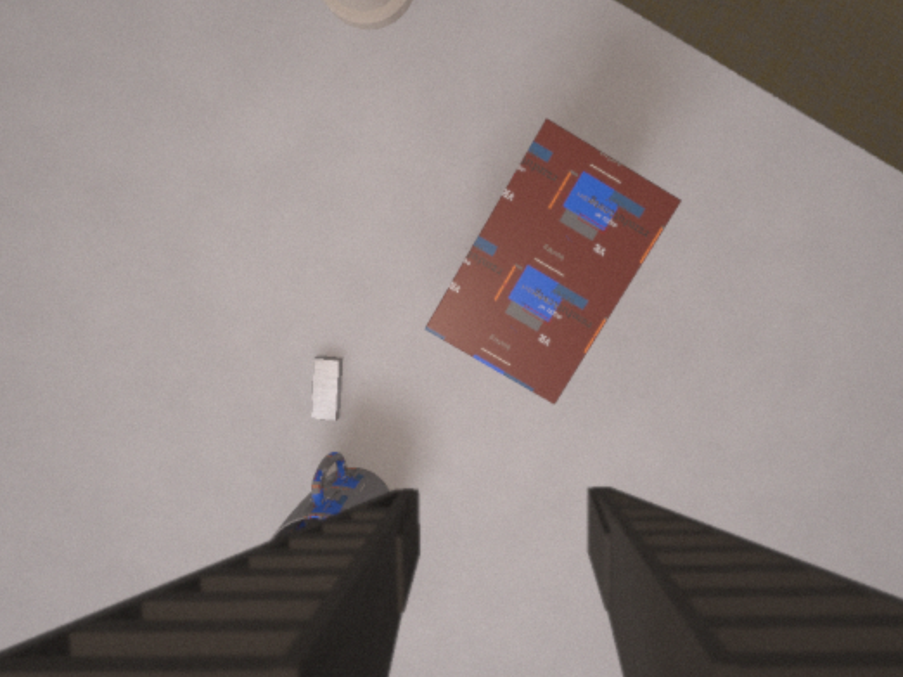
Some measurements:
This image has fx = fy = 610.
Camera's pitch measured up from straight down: 11°
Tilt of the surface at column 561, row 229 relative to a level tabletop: 0°
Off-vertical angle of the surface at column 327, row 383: 89°
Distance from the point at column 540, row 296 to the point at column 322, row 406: 31.4 centimeters
